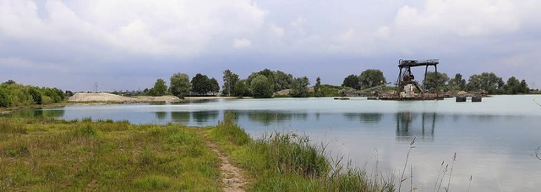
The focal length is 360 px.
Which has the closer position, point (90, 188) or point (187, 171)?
point (90, 188)

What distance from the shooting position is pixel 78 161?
1200cm

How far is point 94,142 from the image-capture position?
16.1m

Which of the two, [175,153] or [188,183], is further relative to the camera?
[175,153]

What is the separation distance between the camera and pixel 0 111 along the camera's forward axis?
63781 mm

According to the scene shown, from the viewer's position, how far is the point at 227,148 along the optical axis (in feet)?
54.1

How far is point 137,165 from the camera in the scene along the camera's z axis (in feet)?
38.2

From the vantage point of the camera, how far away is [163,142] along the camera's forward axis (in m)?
17.1

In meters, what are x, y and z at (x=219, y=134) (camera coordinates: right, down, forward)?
(-3.01, 2.24, 21.27)

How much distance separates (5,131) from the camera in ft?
64.8

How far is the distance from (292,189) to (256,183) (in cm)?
147

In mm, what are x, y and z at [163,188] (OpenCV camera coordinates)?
(-2688, 2316, 9070)

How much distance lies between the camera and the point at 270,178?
1058 cm

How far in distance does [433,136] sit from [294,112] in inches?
1187

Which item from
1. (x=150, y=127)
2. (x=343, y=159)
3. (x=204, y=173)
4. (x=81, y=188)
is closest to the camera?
(x=81, y=188)

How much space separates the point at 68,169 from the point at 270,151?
6.83 meters

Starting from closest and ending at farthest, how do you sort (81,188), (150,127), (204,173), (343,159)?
(81,188) < (204,173) < (343,159) < (150,127)

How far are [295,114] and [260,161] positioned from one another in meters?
38.9

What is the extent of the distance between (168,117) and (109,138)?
30581 millimetres

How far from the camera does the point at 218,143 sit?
61.4ft

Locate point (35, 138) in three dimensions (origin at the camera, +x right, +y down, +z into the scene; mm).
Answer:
(-11276, 2032, 17344)

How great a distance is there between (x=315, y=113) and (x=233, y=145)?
36800 mm

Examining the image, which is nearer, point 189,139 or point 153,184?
point 153,184
